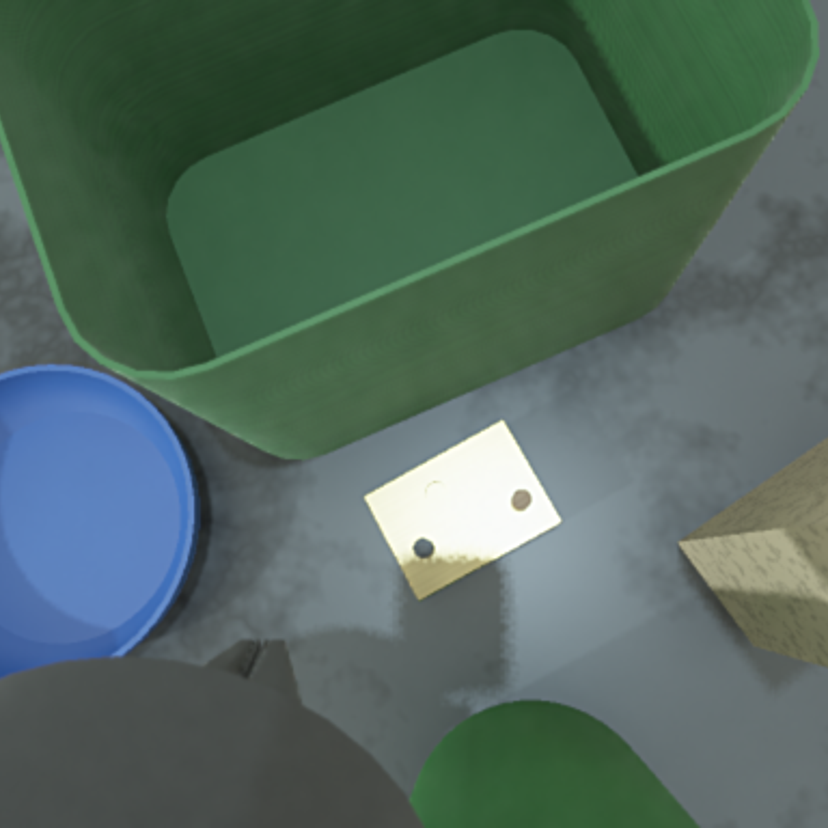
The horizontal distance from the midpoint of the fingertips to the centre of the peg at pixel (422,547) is 3.3 centimetres.
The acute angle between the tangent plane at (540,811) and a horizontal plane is 90 degrees.
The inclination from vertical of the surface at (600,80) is 1 degree.
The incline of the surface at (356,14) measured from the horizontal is 90 degrees.
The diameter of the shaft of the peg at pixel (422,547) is 0.8 centimetres.
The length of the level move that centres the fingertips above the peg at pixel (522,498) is 7.2 centimetres.
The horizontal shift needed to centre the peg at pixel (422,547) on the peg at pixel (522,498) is 4.0 centimetres.
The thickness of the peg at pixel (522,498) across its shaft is 0.8 centimetres.
